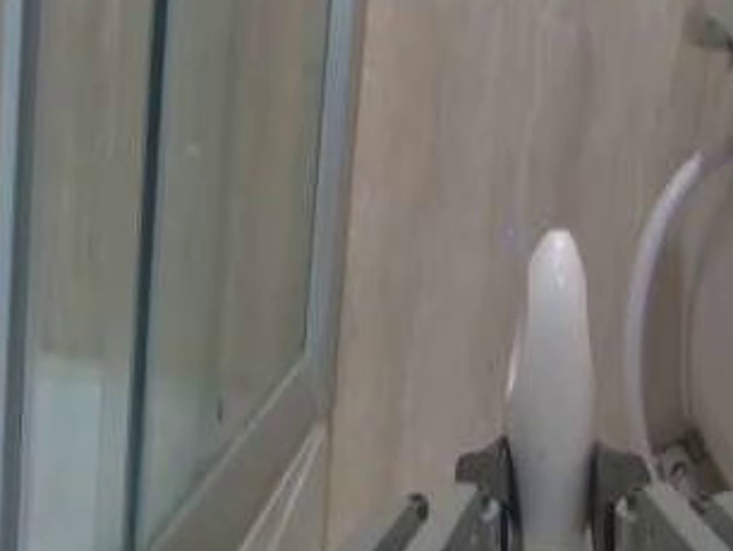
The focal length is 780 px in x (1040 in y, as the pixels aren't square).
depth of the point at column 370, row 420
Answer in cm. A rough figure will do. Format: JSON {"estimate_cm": 87}
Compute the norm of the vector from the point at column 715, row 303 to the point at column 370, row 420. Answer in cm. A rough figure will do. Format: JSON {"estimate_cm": 41}
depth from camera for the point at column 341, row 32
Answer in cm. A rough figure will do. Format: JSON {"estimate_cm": 84}
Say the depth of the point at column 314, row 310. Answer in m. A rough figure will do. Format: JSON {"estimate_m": 0.86}
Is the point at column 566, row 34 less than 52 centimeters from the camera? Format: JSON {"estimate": false}
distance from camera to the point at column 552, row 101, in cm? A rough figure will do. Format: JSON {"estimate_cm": 80}
